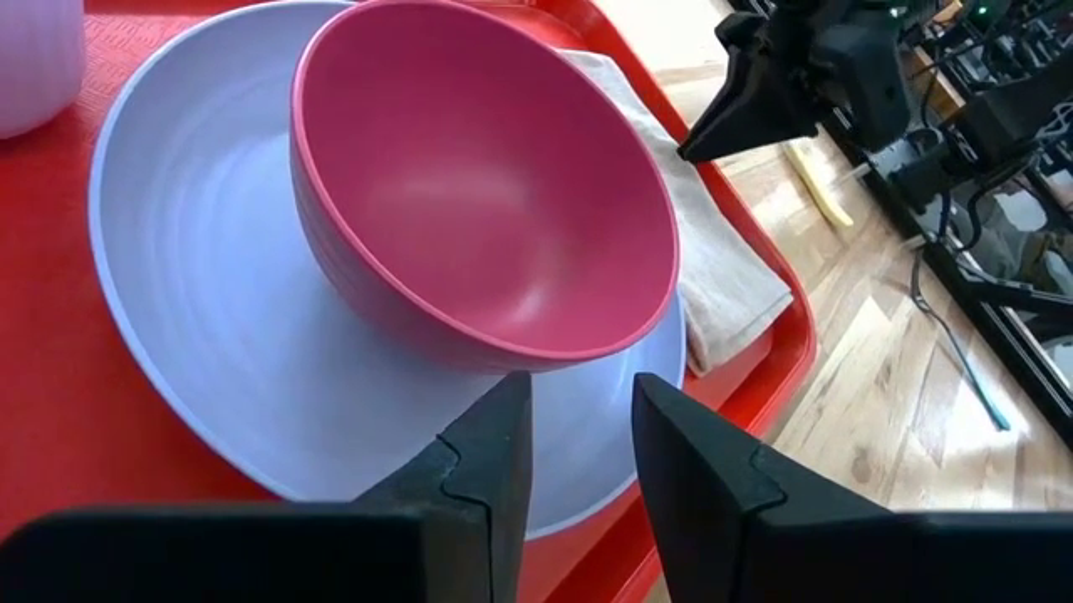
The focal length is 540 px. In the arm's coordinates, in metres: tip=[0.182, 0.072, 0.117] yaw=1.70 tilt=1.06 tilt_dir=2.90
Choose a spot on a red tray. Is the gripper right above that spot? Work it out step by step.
Red tray: pixel (98, 446)
Where the gripper would land: (387, 522)
Offset right in the image ≈ -0.091 m
Offset up in the image ≈ 0.011 m
Image right, in the arm's axes = (cos(yaw), sin(yaw)) = (cos(1.70), sin(1.70)) = (-0.129, 0.992)
Image up, in the arm's axes = (-sin(yaw), cos(yaw)) = (-0.992, -0.129)
Move = offset right * image right + offset up * image up = -0.091 * (-0.129, 0.992) + 0.011 * (-0.992, -0.129) = (0.001, -0.092) m
Goal = tip + move = (0.182, 0.072) + (0.001, -0.092) = (0.183, -0.020) m
Distance to move = sqrt(0.001^2 + (-0.092)^2) = 0.092 m
Lined up (within 0.02 m)? 0.092 >= 0.02, so no
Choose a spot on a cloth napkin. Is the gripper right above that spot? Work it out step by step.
Cloth napkin: pixel (735, 293)
Where the gripper would land: (387, 522)
Offset right in the image ≈ 0.205 m
Offset up in the image ≈ 0.167 m
Image right, in the arm's axes = (cos(yaw), sin(yaw)) = (cos(1.70), sin(1.70)) = (-0.129, 0.992)
Image up, in the arm's axes = (-sin(yaw), cos(yaw)) = (-0.992, -0.129)
Move = offset right * image right + offset up * image up = 0.205 * (-0.129, 0.992) + 0.167 * (-0.992, -0.129) = (-0.192, 0.182) m
Goal = tip + move = (0.182, 0.072) + (-0.192, 0.182) = (-0.010, 0.254) m
Distance to move = sqrt((-0.192)^2 + 0.182^2) = 0.265 m
Lined up (within 0.02 m)? 0.265 >= 0.02, so no
